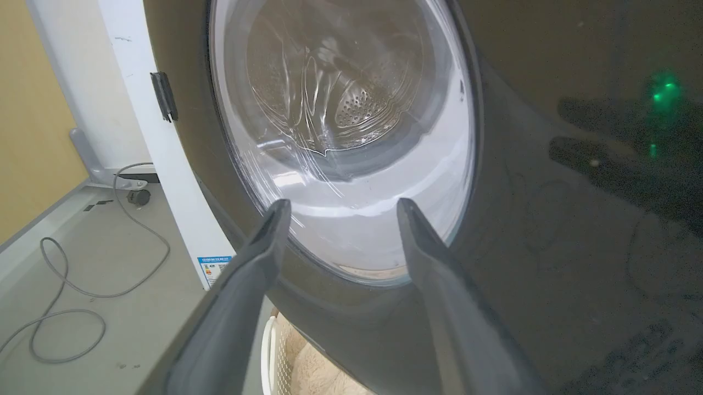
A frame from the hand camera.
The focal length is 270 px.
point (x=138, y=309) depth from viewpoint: 60.3 cm
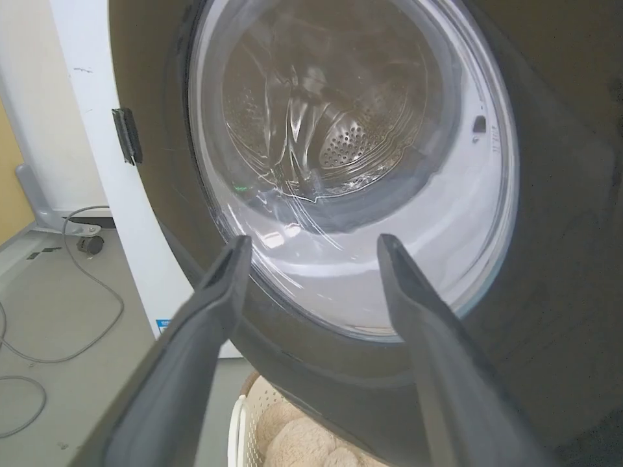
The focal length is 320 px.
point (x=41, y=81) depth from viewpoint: 81.5 cm
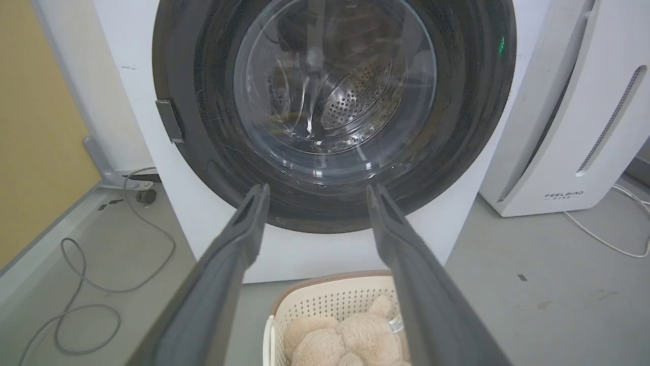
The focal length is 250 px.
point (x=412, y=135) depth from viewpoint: 43.5 cm
